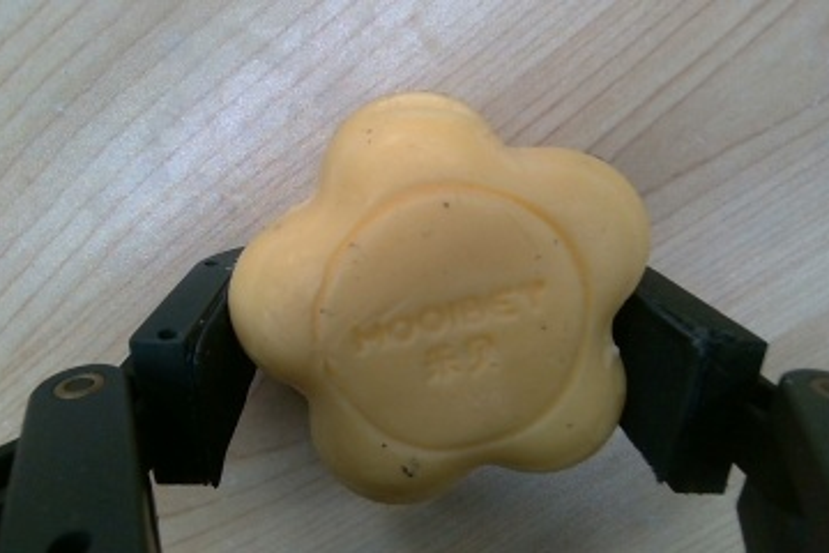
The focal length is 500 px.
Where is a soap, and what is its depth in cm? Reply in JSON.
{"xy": [431, 289], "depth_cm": 6.0}
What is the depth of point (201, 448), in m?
0.069
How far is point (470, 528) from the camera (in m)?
0.112
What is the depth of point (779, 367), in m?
0.102
